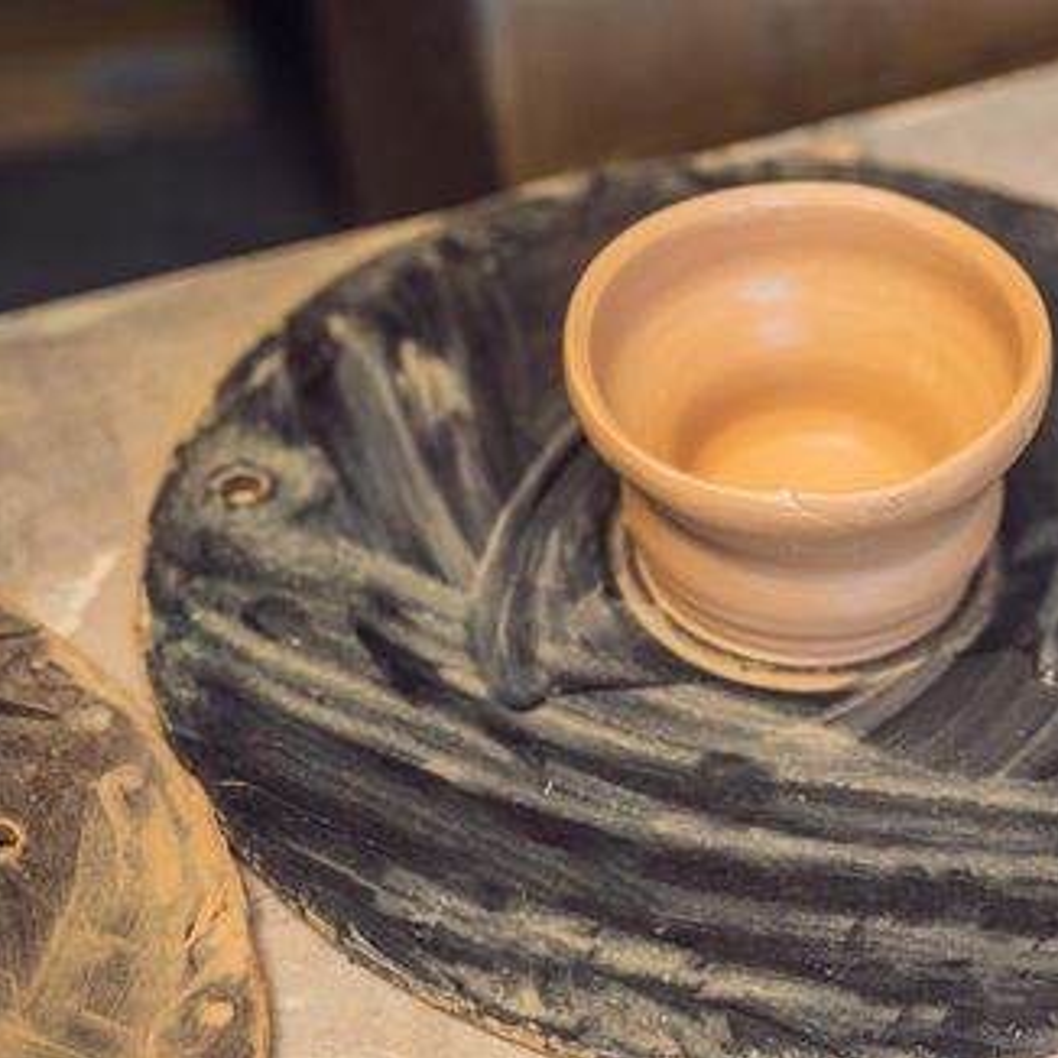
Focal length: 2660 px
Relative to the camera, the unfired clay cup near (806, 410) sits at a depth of 25.8 in.
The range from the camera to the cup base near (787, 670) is 23.8 in.
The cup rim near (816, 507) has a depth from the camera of 21.7 in.
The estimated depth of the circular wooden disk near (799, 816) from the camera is 22.5 in.
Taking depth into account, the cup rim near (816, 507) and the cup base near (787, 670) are 2.5 in apart.
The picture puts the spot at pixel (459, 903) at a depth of 21.8 in.
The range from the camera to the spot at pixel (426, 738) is 22.9 in.
